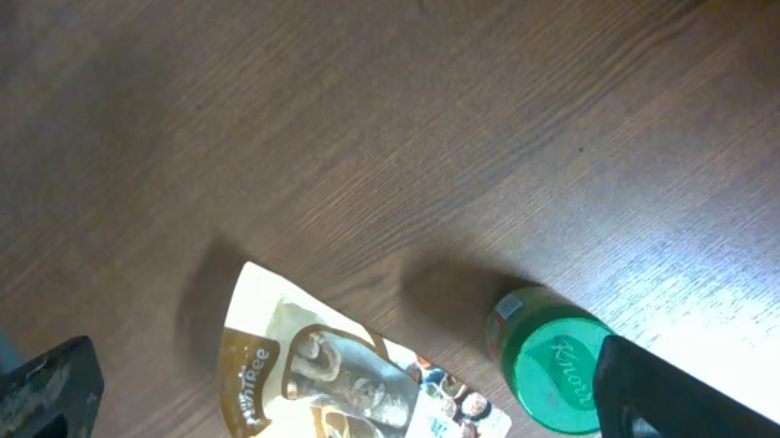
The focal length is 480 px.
If this photo were mirrored by mistake, on which side of the green-lidded jar at (547, 336) would the snack pouch at (329, 391) appear, right or left? Format: JSON -> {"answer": "right"}
If a scanner moves across this frame right to left, which of the snack pouch at (329, 391) or the green-lidded jar at (547, 336) gets scanned earlier? Format: JSON -> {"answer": "the green-lidded jar"}
